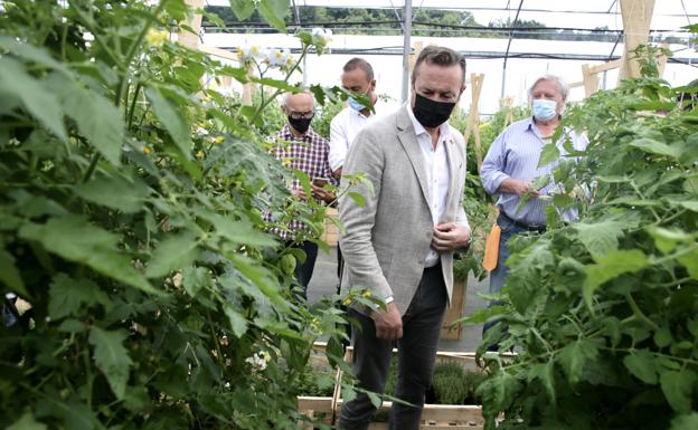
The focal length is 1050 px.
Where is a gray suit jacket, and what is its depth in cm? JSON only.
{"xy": [395, 208], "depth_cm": 402.8}
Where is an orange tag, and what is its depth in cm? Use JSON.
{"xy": [491, 249], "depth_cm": 486.5}
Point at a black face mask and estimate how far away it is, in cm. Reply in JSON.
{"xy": [431, 111], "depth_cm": 407.6}
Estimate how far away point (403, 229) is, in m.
4.04
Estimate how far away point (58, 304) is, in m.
2.46
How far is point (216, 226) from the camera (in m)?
2.51
